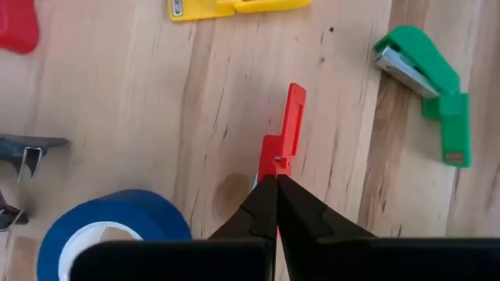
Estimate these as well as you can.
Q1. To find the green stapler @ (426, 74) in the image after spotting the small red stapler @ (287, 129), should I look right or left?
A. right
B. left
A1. A

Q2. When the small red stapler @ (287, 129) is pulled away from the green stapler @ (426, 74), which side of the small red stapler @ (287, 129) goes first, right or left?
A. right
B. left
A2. B

